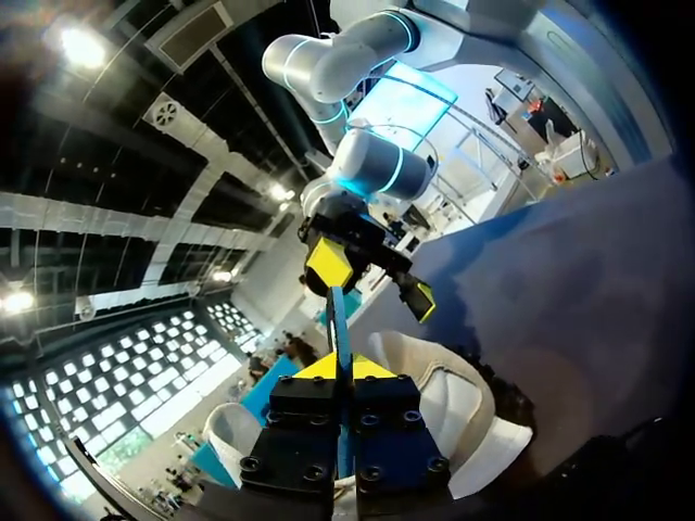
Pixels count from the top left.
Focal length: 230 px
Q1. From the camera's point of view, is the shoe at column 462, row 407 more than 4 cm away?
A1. yes

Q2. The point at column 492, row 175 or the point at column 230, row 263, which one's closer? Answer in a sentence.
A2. In the depth comparison of the point at column 230, row 263 and the point at column 492, row 175, the closer one is the point at column 492, row 175.

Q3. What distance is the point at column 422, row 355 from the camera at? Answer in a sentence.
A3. The picture puts the point at column 422, row 355 at a depth of 11 cm.

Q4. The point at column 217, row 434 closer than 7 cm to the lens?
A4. no

